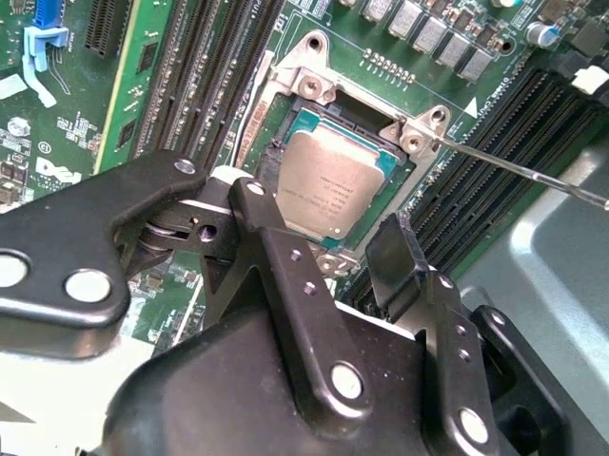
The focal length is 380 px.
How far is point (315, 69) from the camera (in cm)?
13.7
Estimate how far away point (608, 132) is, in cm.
15.2
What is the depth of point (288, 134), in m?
0.148
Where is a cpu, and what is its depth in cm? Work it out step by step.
Location: (333, 185)
Endpoints: (283, 159), (369, 204)
Apparent size = √((369 - 283)² + (204 - 159)²) = 97 px
True size ≈ 4.2 cm
Depth = focal length · true size / apparent size = 380 · 4.2 / 97 = 16.5 cm
